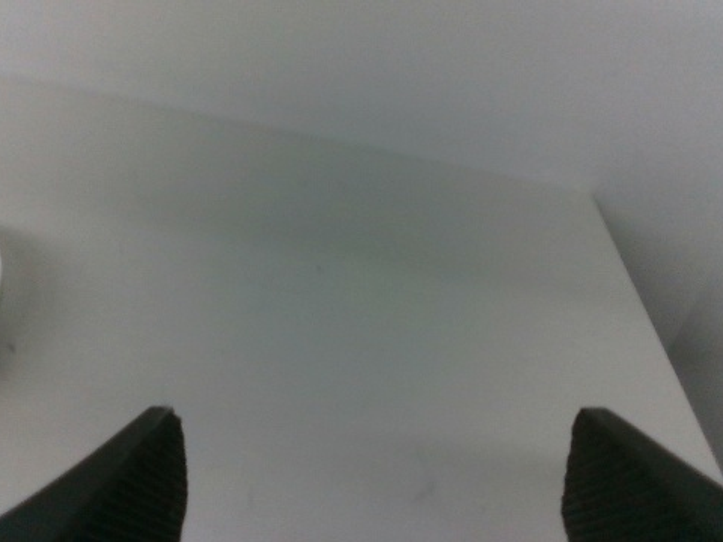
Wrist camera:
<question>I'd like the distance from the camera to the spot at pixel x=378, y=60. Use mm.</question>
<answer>Its depth is about 601 millimetres.</answer>
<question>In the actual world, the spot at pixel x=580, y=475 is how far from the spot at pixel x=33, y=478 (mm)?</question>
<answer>Roughly 250 millimetres.</answer>
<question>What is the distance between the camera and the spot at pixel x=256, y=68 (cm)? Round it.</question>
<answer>Somewhere near 61 centimetres.</answer>
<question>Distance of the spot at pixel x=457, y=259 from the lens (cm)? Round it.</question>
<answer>About 50 centimetres.</answer>
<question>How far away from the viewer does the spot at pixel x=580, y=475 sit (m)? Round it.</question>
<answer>0.11 metres or so.</answer>
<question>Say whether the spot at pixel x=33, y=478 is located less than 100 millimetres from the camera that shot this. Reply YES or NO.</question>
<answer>NO</answer>
